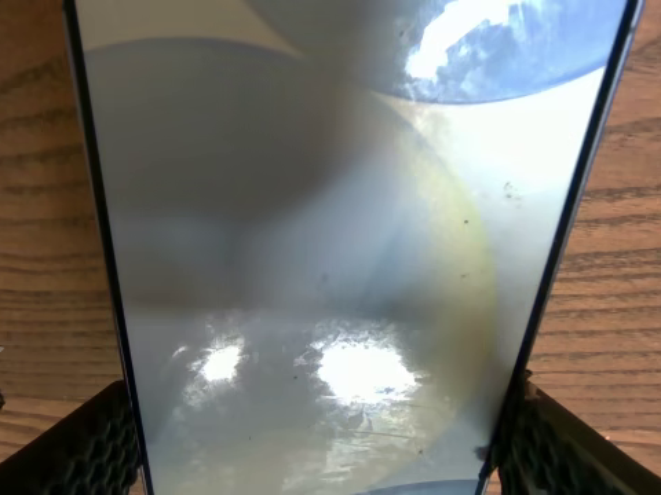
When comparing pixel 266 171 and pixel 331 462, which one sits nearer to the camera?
pixel 266 171

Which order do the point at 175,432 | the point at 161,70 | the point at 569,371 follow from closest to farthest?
the point at 161,70
the point at 175,432
the point at 569,371

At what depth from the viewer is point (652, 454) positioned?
0.151 m

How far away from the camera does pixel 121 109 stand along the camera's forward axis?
0.061 meters

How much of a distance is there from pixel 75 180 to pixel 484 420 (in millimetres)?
102

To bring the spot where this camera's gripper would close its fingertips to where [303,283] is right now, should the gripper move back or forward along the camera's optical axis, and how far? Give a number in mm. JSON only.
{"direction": "back", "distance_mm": 22}

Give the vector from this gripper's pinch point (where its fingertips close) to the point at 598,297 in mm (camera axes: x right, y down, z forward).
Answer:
(76, -21, 26)

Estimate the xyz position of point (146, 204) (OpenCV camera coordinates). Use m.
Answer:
(-0.028, -0.007, 0.067)

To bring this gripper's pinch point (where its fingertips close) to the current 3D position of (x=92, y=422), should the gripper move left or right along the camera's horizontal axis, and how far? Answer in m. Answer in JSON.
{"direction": "left", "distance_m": 0.033}

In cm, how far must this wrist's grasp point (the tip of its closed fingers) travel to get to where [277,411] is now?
1.3

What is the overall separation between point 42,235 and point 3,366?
0.050m

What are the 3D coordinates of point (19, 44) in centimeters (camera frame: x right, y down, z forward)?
(-6.3, -4.1, 8.6)

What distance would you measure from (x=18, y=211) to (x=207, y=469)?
0.246 ft

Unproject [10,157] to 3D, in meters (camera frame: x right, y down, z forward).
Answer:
(-0.073, -0.020, 0.097)

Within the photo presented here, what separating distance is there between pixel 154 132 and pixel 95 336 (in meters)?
0.083

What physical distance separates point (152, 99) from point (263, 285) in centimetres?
3.2

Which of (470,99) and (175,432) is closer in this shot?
(470,99)

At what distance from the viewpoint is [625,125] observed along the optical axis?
0.100 meters

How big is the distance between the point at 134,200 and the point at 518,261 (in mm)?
60

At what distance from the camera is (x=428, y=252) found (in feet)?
0.232

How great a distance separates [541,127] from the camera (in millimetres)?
63

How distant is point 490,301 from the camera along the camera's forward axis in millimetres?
75

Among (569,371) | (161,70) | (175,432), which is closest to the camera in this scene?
(161,70)

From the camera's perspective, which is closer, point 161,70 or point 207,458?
point 161,70

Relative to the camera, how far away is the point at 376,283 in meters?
0.073

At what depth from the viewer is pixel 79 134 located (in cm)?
9.5

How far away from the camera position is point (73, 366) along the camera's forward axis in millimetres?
126
